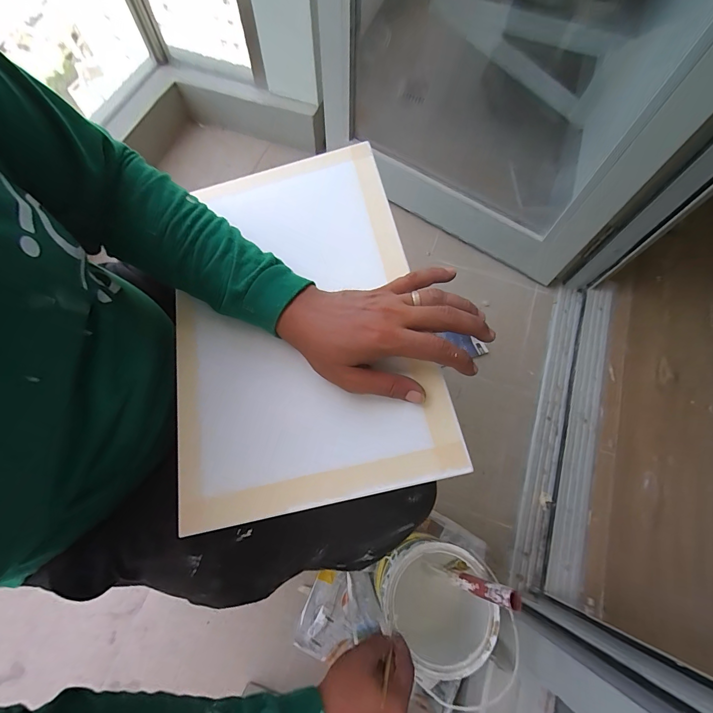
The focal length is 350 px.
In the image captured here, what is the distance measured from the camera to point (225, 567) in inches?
12.42

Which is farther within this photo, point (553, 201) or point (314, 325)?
point (553, 201)

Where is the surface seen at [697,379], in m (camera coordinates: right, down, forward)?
(0.776, 0.053, 0.800)

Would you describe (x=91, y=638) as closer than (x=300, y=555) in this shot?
No

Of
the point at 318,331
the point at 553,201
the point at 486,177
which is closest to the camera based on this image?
the point at 318,331

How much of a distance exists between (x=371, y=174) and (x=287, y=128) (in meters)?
0.85

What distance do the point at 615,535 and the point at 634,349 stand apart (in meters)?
0.42

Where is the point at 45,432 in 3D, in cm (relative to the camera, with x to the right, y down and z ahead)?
(-22.5, 5.5, 25.4)

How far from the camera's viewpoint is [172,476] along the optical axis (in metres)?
0.34

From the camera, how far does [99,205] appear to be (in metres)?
0.30

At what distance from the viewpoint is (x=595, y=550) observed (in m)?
0.69

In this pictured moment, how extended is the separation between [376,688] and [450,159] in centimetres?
136.1

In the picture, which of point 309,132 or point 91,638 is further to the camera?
point 309,132

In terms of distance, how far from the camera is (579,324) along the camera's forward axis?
2.882 ft

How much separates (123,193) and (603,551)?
3.093 ft

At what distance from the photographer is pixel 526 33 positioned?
882 millimetres

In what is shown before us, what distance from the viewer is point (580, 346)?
2.810 ft

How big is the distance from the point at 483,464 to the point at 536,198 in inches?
31.63

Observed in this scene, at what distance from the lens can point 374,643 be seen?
40.5 centimetres

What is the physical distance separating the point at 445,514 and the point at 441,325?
590 mm

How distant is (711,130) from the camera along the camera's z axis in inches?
21.43

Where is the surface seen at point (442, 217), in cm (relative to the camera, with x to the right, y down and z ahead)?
(24.0, -38.8, 98.3)

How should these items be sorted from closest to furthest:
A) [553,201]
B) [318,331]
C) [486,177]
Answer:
[318,331], [553,201], [486,177]
